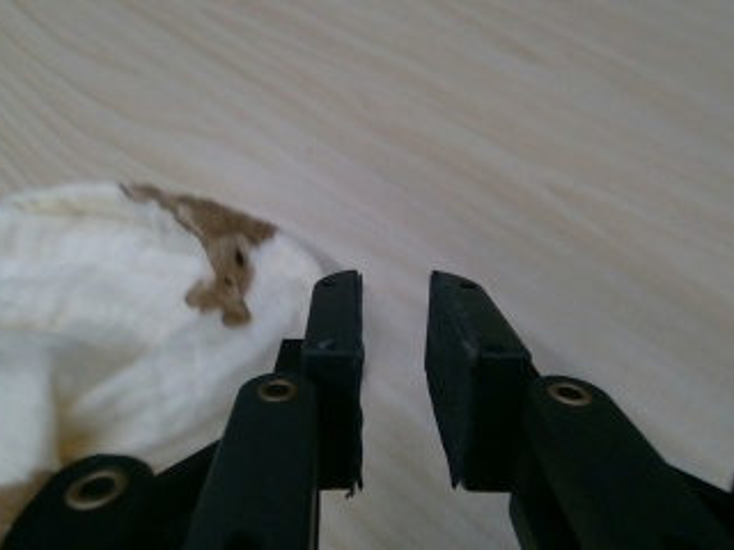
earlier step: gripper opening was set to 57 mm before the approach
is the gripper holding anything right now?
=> no, there's nothing between its open fingers.
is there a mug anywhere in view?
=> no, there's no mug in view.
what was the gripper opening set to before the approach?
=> 57 mm
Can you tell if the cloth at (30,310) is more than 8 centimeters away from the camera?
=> yes
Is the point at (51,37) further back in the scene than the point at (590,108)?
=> yes
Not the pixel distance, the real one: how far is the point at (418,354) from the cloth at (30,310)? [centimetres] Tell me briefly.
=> About 12.3 centimeters.
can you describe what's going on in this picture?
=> a black two-finger gripper is reaching over a pale surface with a wood-grain look. to its left there's a crumpled white fabric with a brown patch on it. the rest of the surface in view looks clear.
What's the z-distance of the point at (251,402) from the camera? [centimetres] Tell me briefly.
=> Its depth is about 6.6 centimeters.
